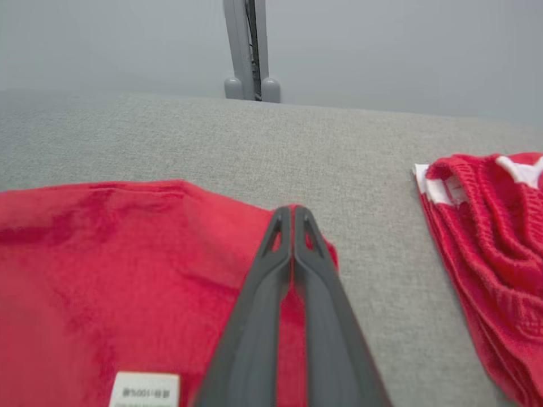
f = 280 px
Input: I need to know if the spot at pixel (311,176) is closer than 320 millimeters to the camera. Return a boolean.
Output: True
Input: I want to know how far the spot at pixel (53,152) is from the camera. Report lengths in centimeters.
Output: Approx. 24.3 centimeters
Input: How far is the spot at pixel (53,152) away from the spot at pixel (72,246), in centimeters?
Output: Approx. 13.1 centimeters
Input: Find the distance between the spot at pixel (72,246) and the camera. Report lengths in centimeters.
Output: Approx. 15.9 centimeters
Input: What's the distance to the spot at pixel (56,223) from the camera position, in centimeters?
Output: Approx. 15.7 centimeters
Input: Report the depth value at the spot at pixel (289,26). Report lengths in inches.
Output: Approx. 18.9 inches
